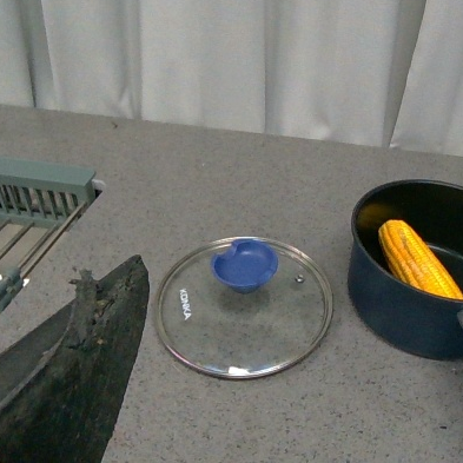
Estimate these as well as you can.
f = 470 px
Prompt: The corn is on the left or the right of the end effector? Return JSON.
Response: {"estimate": "right"}

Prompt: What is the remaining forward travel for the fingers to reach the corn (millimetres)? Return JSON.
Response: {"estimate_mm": 261}

